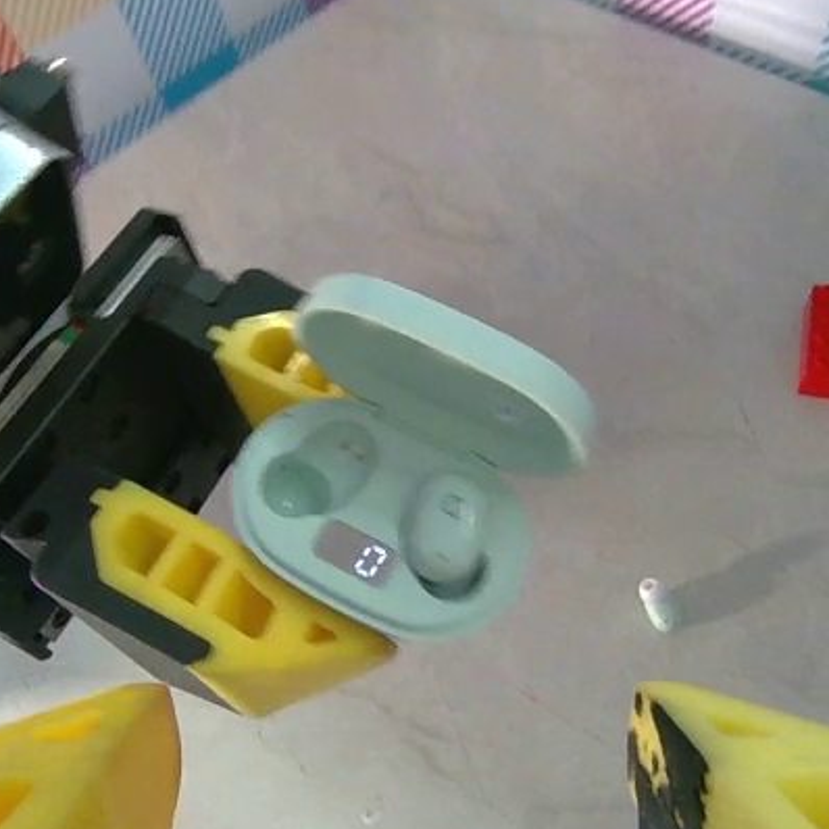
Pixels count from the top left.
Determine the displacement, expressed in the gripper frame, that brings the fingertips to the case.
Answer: right 1.1 cm, up 0.7 cm, forward 7.4 cm
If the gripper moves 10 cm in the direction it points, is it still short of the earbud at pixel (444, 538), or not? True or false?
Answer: false
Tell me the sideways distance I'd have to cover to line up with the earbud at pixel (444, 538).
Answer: right 0.8 cm
